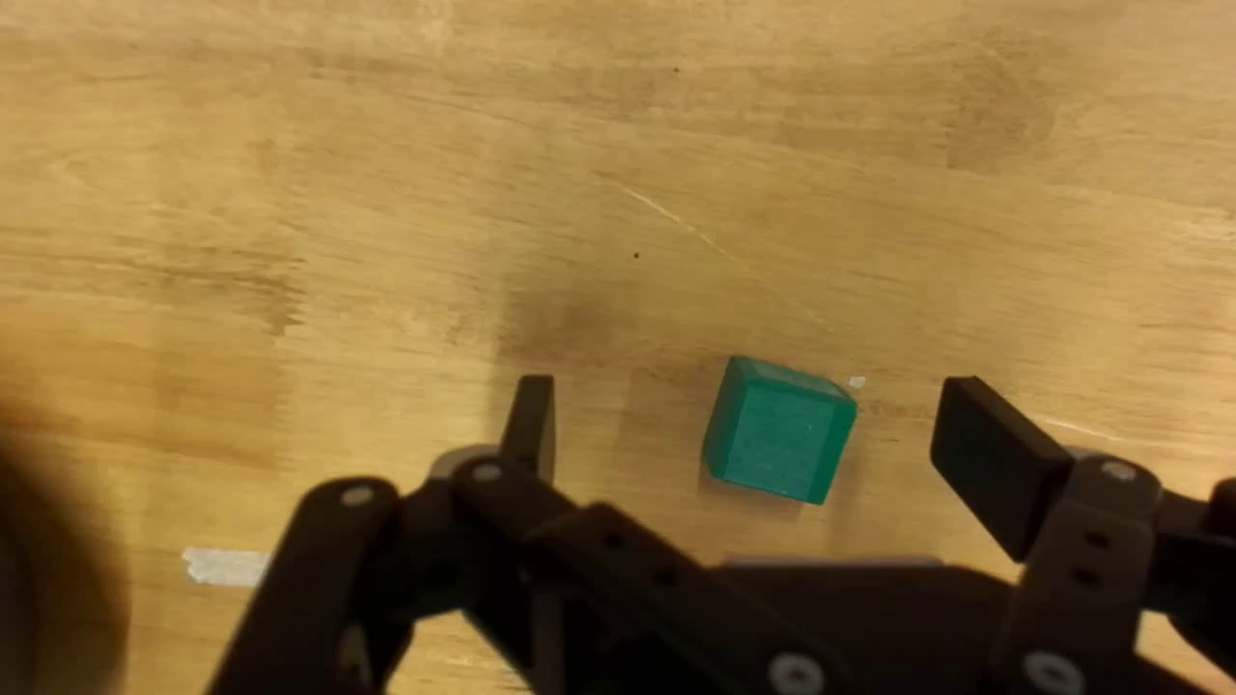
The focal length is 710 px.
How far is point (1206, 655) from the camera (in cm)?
11.0
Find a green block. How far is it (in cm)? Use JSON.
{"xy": [783, 411], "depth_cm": 19.6}
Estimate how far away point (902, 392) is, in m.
0.22
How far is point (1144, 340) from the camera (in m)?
0.22
